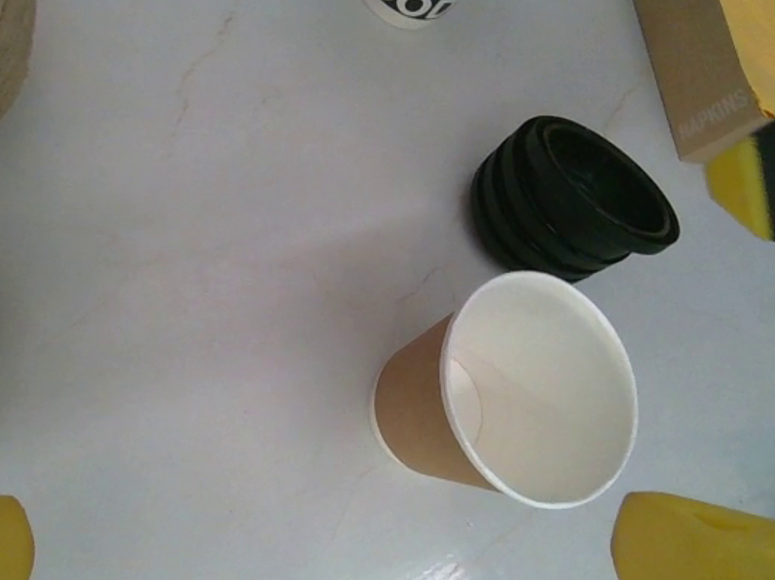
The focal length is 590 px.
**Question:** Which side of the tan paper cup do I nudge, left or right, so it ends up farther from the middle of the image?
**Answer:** left

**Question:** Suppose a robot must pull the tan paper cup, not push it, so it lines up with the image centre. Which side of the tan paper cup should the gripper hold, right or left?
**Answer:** left

